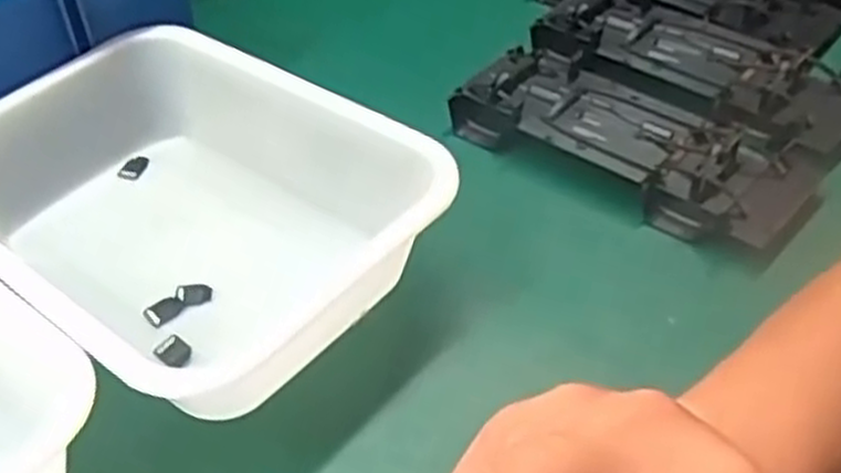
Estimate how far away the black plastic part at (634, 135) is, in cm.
49.0
